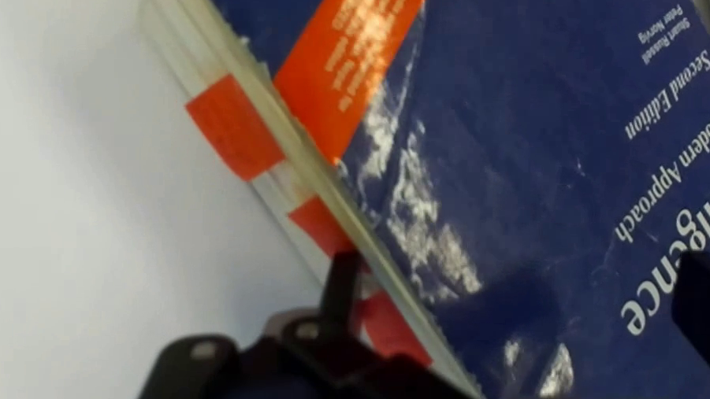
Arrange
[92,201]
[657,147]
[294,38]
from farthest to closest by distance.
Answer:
[657,147], [92,201], [294,38]

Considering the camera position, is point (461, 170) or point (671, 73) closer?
point (461, 170)

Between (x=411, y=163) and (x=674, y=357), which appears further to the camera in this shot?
(x=674, y=357)

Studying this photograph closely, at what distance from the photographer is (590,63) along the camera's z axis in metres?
0.187

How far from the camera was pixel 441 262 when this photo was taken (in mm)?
152

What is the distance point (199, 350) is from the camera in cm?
10.8

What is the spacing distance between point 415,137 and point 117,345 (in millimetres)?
98

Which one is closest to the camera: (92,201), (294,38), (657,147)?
(294,38)

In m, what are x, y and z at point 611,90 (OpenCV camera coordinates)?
(0.087, -0.037, 0.189)

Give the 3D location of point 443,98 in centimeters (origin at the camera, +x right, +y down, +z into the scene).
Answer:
(2.5, -2.8, 16.0)

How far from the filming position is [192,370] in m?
0.103

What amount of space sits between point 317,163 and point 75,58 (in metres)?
0.080

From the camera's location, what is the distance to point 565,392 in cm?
16.5

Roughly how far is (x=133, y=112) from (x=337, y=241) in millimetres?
72

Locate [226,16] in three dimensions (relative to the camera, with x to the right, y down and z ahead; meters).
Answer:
(-0.030, -0.043, 0.139)

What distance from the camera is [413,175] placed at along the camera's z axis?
0.153 m

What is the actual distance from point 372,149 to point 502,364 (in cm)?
6.9

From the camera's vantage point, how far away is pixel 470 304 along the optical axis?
15.4 centimetres

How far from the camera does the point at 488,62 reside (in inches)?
6.64

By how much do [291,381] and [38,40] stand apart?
0.123 m

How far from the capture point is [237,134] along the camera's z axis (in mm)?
155

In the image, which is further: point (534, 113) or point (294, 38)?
point (534, 113)

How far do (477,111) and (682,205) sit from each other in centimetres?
9.2
